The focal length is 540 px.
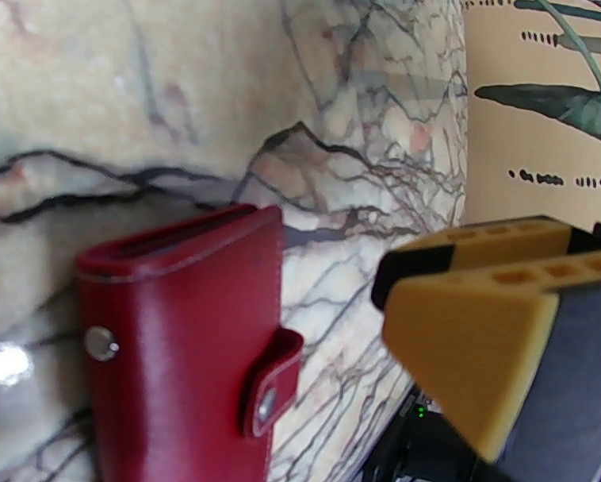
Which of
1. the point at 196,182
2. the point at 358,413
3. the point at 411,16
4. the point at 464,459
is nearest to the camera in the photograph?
the point at 196,182

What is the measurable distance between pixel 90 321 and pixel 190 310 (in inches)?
0.83

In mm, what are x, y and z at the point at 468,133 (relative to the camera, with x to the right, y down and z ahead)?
(235, -146, 683)

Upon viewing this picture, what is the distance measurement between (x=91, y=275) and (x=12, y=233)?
17 mm

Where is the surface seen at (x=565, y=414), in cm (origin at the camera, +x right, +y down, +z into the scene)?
(5.7, 3.3, 9.4)

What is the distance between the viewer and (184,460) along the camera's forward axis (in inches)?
4.38

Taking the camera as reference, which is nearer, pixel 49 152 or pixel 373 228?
pixel 49 152

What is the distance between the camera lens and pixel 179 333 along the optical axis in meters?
0.103

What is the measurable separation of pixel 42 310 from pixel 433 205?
1.269ft

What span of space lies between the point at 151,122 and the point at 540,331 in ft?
0.308

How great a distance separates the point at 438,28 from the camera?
43.6cm

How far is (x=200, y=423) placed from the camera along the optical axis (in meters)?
0.116

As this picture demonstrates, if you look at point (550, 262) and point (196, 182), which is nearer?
point (550, 262)

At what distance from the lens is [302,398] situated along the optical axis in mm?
222

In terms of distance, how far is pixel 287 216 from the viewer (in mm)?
185

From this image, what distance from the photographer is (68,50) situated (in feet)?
0.300

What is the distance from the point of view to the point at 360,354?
11.40 inches

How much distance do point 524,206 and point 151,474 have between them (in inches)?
26.41

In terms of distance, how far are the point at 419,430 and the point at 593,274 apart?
1.193 ft

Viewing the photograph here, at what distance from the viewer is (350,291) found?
0.847ft

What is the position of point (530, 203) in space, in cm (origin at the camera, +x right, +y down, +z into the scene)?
(32.1, -5.5, 66.7)

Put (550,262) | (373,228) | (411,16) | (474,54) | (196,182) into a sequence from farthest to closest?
(474,54), (411,16), (373,228), (196,182), (550,262)

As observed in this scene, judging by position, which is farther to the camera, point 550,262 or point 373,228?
point 373,228
